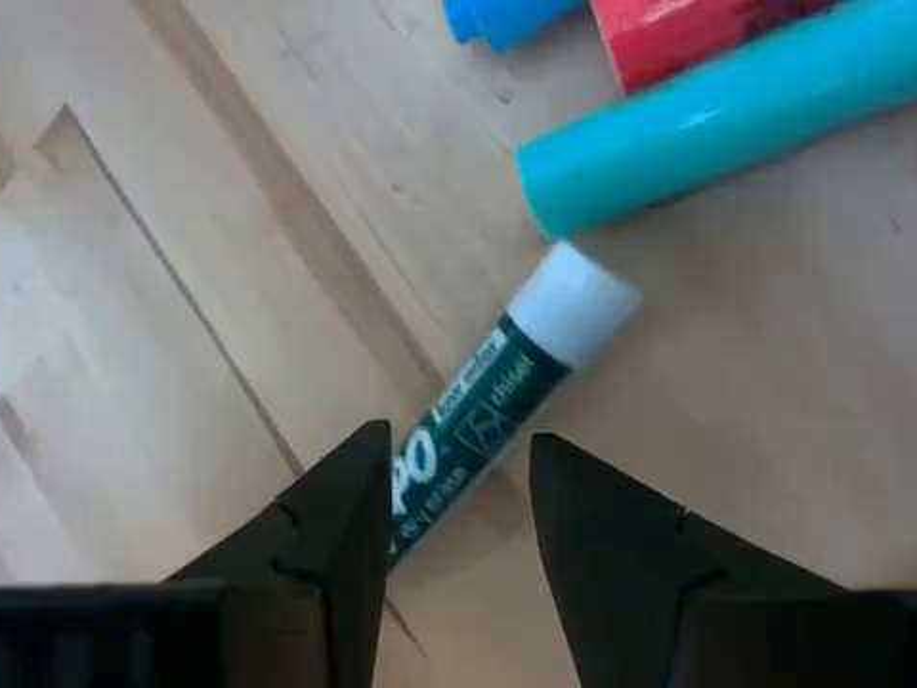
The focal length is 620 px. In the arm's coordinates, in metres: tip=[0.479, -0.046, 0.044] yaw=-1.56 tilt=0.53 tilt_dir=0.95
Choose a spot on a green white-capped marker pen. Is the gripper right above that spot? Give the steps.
Green white-capped marker pen: pixel (493, 413)
Spot straight below the gripper: (483, 445)
Offset right in the picture ~ 0.003 m
Offset up in the picture ~ 0.007 m
Picture right, in the arm's axes = (cos(yaw), sin(yaw)) = (cos(-1.56), sin(-1.56)) = (0.011, -1.000)
Picture up, in the arm's axes = (-sin(yaw), cos(yaw)) = (1.000, 0.011)
Move = offset right * picture right + offset up * picture up = 0.003 * (0.011, -1.000) + 0.007 * (1.000, 0.011) = (0.007, -0.003) m
Goal = tip + move = (0.479, -0.046) + (0.007, -0.003) = (0.486, -0.049) m
Length of the move = sqrt(0.007**2 + (-0.003)**2) = 0.008 m
Lined up (within 0.02 m)? 0.008 < 0.02, so yes
